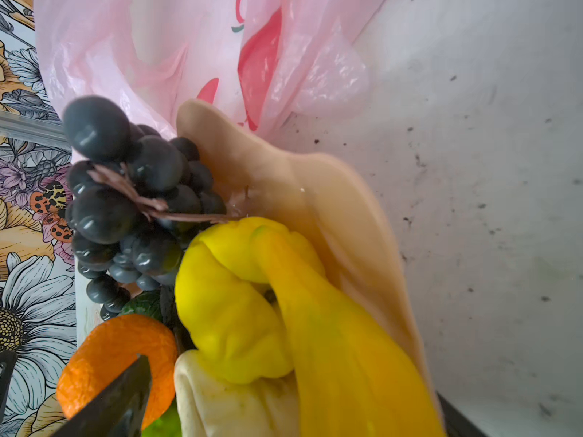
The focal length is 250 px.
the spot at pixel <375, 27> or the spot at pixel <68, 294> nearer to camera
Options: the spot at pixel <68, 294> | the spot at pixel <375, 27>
the spot at pixel <375, 27>

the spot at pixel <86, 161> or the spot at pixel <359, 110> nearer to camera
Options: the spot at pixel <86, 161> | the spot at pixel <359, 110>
the spot at pixel <86, 161>

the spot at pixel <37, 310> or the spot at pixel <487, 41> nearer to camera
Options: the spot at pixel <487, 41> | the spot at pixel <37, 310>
the spot at pixel <487, 41>

